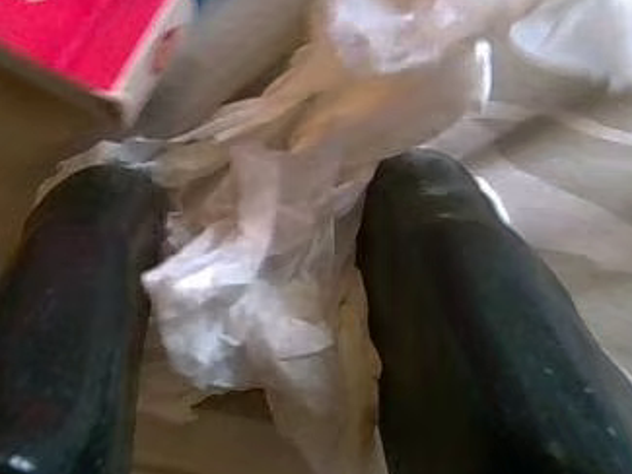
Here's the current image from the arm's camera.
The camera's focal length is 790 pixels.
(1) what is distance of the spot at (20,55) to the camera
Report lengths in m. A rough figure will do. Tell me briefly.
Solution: The z-distance from the camera to the spot at (20,55) is 0.07 m.
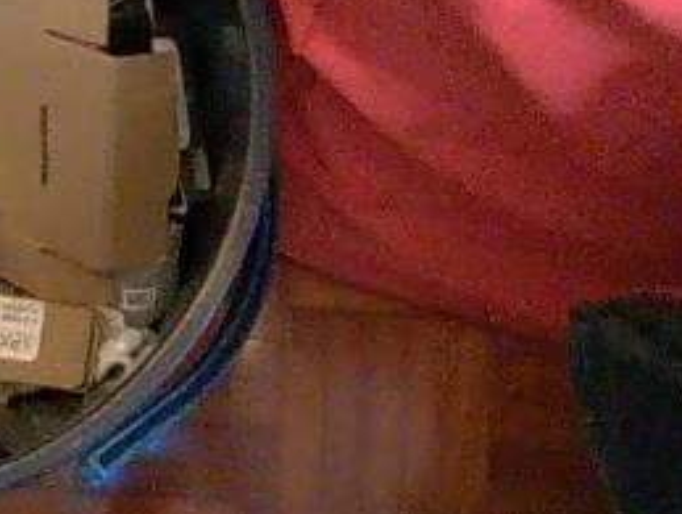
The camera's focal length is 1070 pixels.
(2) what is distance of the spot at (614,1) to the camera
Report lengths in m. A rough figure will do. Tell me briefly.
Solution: The z-distance from the camera to the spot at (614,1) is 0.29 m.
